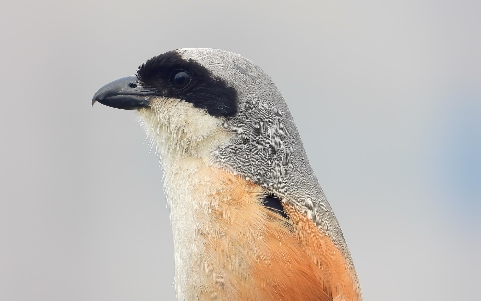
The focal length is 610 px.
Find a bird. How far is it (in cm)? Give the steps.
Location: (236, 183)
Edge pixels: (161, 54), (303, 300)
Size in the image = sqrt((303 - 161)**2 + (300 - 54)**2) = 284 px
Real size ~ 8.8 cm
Depth = focal length * real size / size in the image = 610 * 8.8 / 284 = 18.9 cm
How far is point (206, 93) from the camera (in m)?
0.195
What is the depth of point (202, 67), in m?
0.195
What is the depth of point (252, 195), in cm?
18.2
